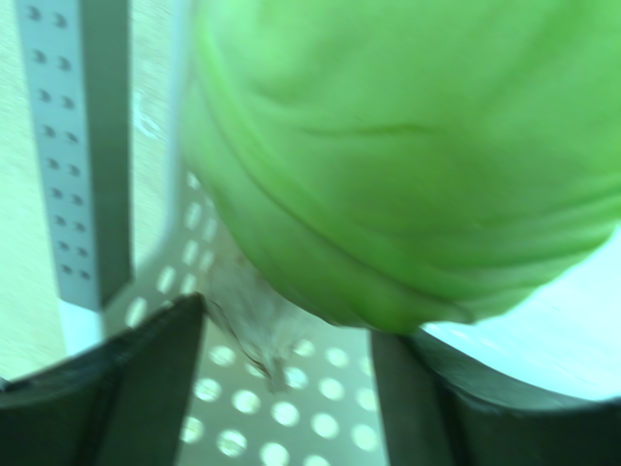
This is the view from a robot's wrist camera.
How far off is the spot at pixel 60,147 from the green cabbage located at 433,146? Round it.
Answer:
Just about 7 centimeters.
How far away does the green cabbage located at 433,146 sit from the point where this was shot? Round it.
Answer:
Looks like 6 centimeters.
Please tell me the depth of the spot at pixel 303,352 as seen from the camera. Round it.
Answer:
16 centimeters or so.
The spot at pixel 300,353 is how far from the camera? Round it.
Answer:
It's roughly 16 centimeters from the lens.
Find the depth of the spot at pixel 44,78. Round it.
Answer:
Roughly 7 centimeters from the viewpoint.
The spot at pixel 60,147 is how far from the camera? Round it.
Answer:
Close to 8 centimeters.
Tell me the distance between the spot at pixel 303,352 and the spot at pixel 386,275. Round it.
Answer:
About 10 centimeters.
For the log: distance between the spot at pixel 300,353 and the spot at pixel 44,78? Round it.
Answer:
They're about 12 centimeters apart.
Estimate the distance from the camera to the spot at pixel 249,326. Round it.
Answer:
The camera is 14 centimeters from the spot at pixel 249,326.
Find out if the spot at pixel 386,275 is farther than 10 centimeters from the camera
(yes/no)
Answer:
No
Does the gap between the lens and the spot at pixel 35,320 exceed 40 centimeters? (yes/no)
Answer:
No
